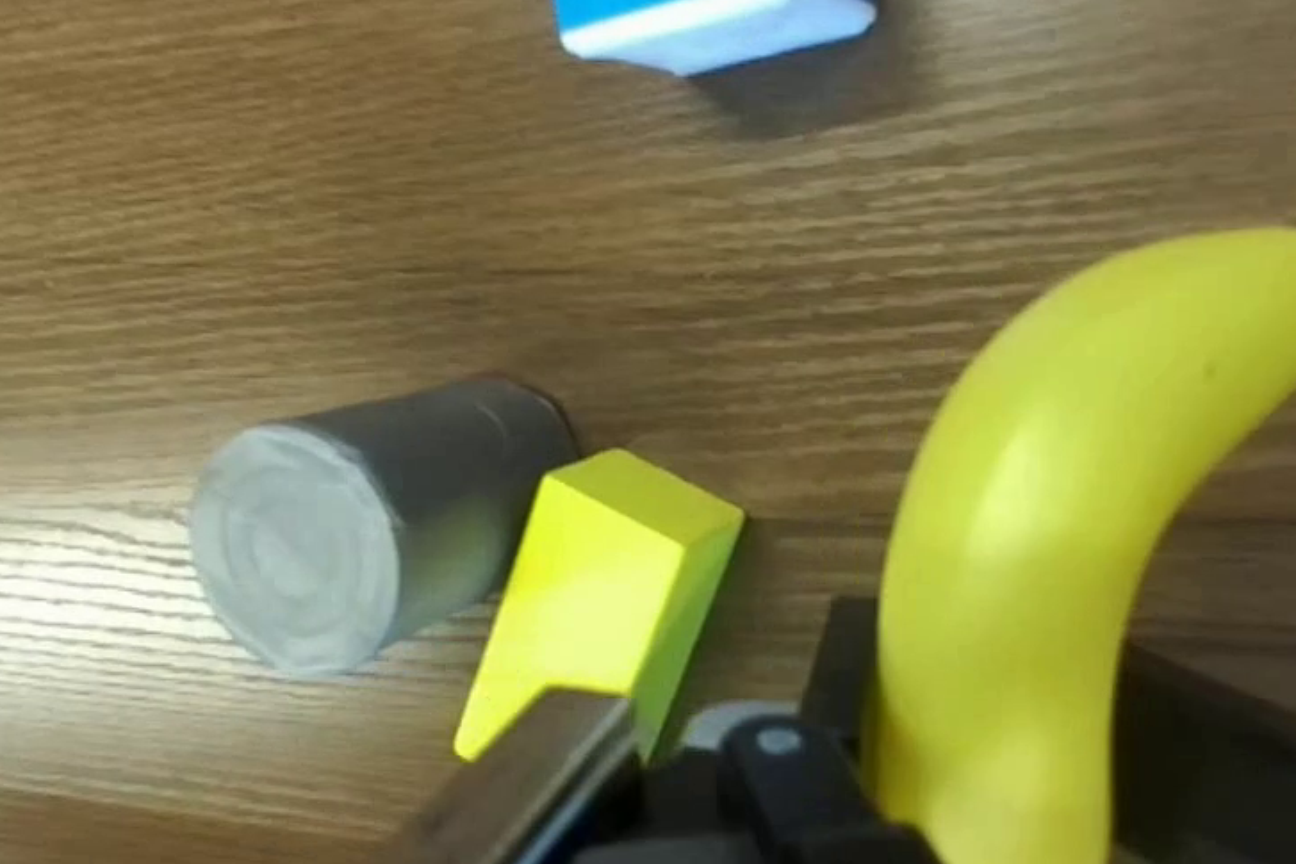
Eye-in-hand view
If the gripper were lined up over the yellow block seen at (582, 588) but meant to reach the banana toy, which way should it shift in the image, right or left?
Answer: Right
From the camera's view, is the claim 'the yellow block seen at (582, 588) is not left of the banana toy' mistaken?
Answer: Yes
